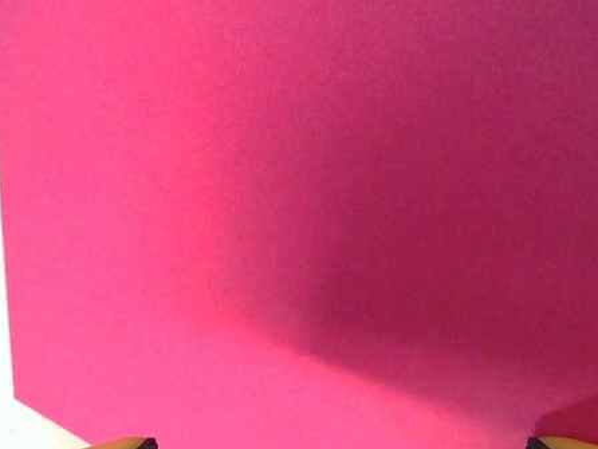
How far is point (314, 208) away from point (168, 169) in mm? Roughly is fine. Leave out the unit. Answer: 39
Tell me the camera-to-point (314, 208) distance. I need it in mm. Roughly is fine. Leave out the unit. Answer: 102
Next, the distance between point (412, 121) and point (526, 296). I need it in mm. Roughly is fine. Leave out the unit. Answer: 35
